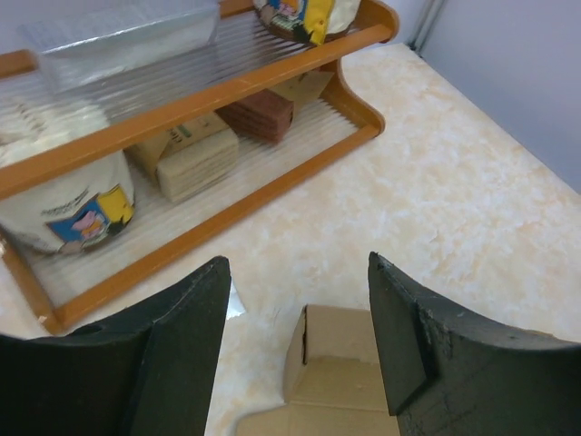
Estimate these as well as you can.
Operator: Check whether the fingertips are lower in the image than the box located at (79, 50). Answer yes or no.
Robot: Yes
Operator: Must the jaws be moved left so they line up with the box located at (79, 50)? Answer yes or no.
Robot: Yes
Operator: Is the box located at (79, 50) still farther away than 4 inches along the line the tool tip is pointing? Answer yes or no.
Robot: Yes
